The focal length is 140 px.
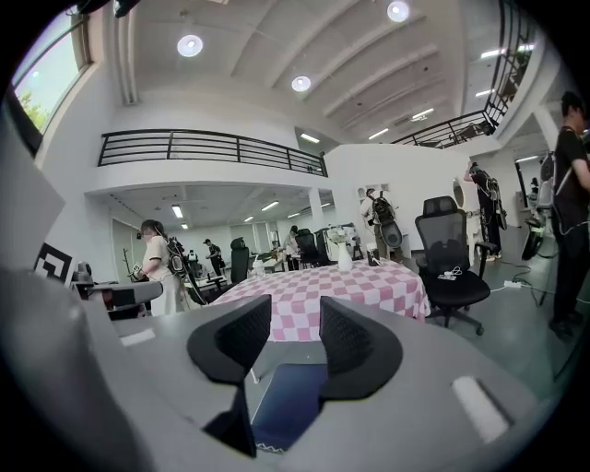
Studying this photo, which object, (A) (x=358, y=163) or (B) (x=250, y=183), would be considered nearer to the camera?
(B) (x=250, y=183)

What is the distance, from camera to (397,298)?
532 mm

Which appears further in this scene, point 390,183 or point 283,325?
point 390,183

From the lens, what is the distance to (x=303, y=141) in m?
4.68

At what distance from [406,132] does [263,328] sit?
6930mm

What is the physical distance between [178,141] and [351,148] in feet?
14.66

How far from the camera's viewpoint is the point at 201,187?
2.91 metres

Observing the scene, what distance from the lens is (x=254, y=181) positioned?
2967 mm

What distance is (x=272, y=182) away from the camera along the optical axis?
3243mm

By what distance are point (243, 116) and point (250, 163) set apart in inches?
67.76

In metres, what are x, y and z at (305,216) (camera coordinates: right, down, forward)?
(0.530, -0.658, 6.281)

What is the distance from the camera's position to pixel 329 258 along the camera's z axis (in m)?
3.24

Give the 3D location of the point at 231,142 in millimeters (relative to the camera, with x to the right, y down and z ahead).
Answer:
(-1501, -2135, 2871)

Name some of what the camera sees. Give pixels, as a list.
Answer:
- seat (289,396)

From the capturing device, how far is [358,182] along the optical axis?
3556mm

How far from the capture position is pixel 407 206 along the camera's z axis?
2768 mm

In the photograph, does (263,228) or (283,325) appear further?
(263,228)

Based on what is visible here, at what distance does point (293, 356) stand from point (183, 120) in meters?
4.41
